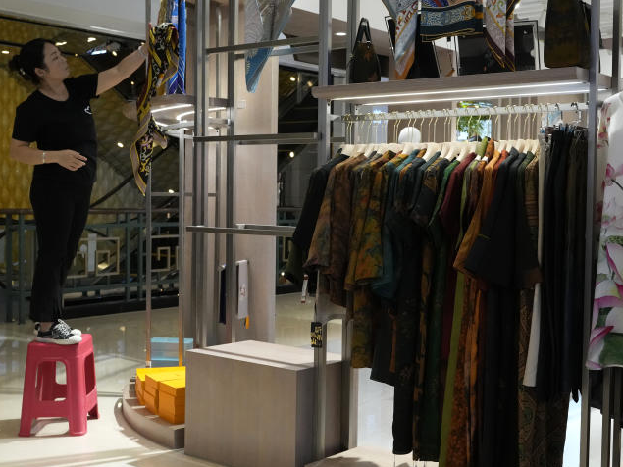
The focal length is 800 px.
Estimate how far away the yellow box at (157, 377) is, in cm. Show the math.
Edges: (136, 396), (185, 366)
Actual span ≈ 30.5 cm
Span in the image = √((185 - 136)² + (396 - 366)²) = 57 px
Depth = focal length × actual span / span in the image = 800 × 30.5 / 57 = 428.1 cm
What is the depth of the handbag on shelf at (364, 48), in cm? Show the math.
Edges: (364, 17), (363, 83)
Actual span ≈ 26.4 cm
Span in the image = √((364 - 363)² + (83 - 17)²) = 66 px
Depth = focal length × actual span / span in the image = 800 × 26.4 / 66 = 320.0 cm
